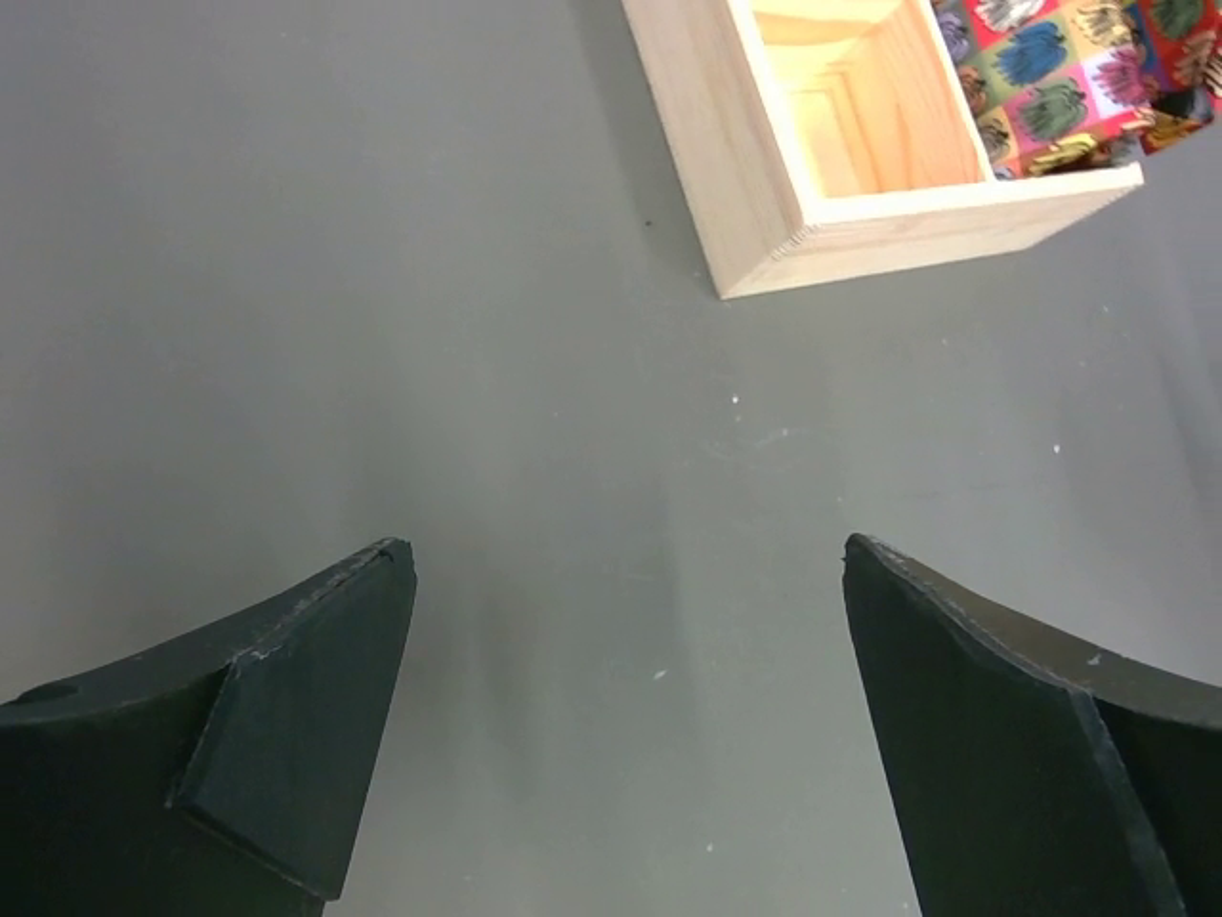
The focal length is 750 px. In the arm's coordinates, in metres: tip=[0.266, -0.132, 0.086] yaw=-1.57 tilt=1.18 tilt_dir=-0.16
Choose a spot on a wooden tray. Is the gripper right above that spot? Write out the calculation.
Wooden tray: pixel (846, 180)
Spot straight below the gripper: (538, 590)
Offset right in the image ≈ 0.114 m
Offset up in the image ≈ 0.159 m
Image right, in the arm's axes = (cos(yaw), sin(yaw)) = (cos(-1.57), sin(-1.57)) = (0.001, -1.000)
Image up, in the arm's axes = (-sin(yaw), cos(yaw)) = (1.000, 0.001)
Move = offset right * image right + offset up * image up = 0.114 * (0.001, -1.000) + 0.159 * (1.000, 0.001) = (0.159, -0.114) m
Goal = tip + move = (0.266, -0.132) + (0.159, -0.114) = (0.425, -0.246) m
Length of the move = sqrt(0.159^2 + (-0.114)^2) = 0.196 m
Lined up (within 0.02 m)? 0.196 >= 0.02, so no
